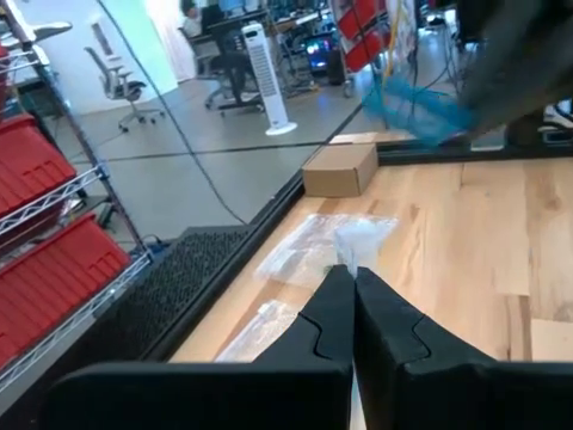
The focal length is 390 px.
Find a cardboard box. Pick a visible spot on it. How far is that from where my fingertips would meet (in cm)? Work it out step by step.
Where the fingertips would meet: pixel (352, 286), depth ≈ 11.0 cm
Cardboard box: pixel (339, 172), depth ≈ 64.5 cm
Ahead = object depth - fingertip depth = 64.5 - 11.0 = 53.5 cm
Right of the fingertips ≈ 2.7 cm
Down from the fingertips ≈ -9.5 cm
Straight-line distance = sqrt(ahead^2 + right^2 + down^2) = sqrt(53.5^2 + 2.7^2 + (-9.5)^2) = 54.4 cm
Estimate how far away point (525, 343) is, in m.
0.344
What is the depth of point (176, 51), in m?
4.460
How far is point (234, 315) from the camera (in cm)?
46.9
